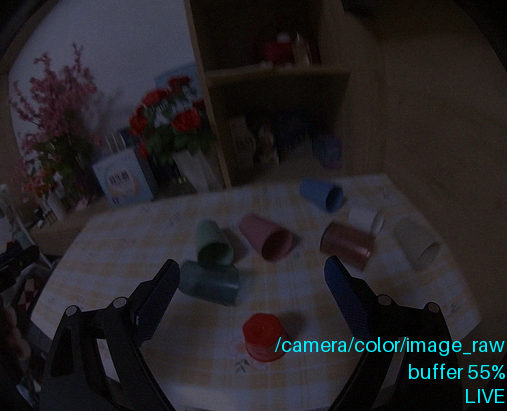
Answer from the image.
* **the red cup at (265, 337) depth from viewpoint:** 19.2cm
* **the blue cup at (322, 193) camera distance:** 43.6cm
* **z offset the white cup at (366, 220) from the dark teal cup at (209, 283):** 6.3cm
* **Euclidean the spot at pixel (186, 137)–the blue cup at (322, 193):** 38.7cm
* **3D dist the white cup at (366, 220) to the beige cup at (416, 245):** 12.1cm
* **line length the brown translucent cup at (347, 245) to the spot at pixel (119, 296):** 49.1cm
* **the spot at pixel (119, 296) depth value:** 34.7cm
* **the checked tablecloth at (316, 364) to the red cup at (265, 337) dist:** 10.0cm
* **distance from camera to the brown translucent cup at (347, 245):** 30.3cm
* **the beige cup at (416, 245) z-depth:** 25.4cm
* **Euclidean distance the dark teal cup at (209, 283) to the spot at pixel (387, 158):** 64.0cm
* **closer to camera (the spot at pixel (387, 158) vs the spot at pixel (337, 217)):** the spot at pixel (337, 217)
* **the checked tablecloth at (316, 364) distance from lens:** 19.7cm
